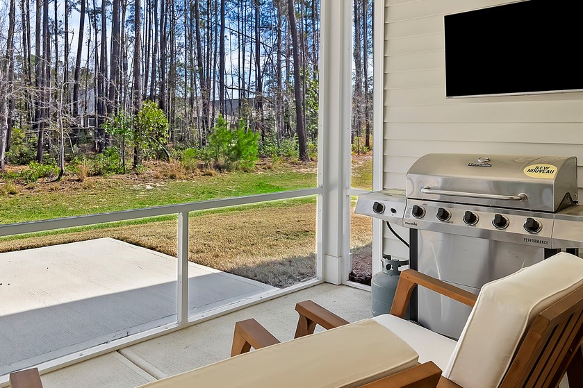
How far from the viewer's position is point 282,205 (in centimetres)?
425

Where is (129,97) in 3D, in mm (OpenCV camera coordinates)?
(-1048, -620, 3031)

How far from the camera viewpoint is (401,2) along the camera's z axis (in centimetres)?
395

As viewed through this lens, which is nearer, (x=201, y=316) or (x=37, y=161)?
(x=37, y=161)

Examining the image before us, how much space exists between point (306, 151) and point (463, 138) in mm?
1250

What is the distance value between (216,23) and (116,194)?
151 centimetres

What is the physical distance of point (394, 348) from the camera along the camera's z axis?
3.64 feet

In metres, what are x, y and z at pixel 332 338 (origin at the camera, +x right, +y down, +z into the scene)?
(0.07, 0.29, 1.10)

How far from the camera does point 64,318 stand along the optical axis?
2897 millimetres

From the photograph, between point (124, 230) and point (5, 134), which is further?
point (124, 230)

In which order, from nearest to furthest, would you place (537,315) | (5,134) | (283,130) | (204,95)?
(537,315)
(5,134)
(204,95)
(283,130)

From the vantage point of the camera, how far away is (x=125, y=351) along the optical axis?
9.82 feet

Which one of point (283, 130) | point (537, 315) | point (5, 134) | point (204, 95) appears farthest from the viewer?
point (283, 130)

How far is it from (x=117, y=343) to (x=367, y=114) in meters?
2.69

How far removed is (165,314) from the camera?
342 centimetres

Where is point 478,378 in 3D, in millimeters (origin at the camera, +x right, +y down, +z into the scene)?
(503, 511, 1602)

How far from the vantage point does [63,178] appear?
2.71m

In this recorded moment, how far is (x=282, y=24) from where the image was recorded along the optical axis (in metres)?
4.12

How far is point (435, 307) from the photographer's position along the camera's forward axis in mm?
3257

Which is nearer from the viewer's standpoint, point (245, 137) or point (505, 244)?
point (505, 244)

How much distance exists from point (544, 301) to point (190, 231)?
239cm

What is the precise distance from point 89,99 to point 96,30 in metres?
0.43

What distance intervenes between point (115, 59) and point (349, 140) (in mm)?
2280
